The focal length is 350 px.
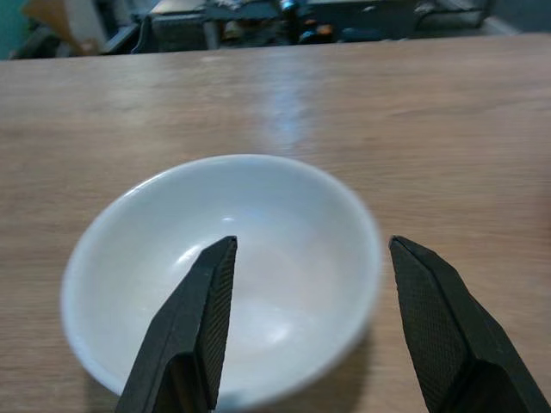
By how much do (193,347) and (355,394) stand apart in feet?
0.38

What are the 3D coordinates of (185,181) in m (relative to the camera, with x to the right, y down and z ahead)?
(-0.055, -0.013, 0.213)

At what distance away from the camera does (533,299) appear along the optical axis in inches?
7.38

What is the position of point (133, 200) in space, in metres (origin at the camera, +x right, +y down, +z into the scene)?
(-0.083, -0.001, 0.203)

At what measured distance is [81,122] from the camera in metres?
0.38

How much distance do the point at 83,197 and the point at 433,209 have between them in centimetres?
26.9

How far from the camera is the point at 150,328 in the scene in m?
0.07

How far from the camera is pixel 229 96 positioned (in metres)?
0.41

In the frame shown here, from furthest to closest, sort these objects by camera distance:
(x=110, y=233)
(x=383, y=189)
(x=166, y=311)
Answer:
(x=383, y=189), (x=110, y=233), (x=166, y=311)

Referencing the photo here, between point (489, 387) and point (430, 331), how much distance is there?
1.6cm

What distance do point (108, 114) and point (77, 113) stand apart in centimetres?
3.7

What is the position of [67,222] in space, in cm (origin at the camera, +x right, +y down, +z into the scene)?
(-15.5, 1.5, 25.9)

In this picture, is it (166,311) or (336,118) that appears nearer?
(166,311)

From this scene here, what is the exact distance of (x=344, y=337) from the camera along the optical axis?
5.23 inches

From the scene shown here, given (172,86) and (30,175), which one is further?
(172,86)

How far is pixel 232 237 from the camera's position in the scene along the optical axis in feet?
0.35

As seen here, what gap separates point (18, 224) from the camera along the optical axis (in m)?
0.26

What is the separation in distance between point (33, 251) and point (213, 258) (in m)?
0.21

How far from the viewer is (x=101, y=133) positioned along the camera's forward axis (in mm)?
357

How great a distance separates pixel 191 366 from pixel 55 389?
145 mm

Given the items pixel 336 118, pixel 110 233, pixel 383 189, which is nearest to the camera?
pixel 110 233

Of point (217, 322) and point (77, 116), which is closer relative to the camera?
point (217, 322)

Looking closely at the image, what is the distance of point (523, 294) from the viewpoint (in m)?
0.19
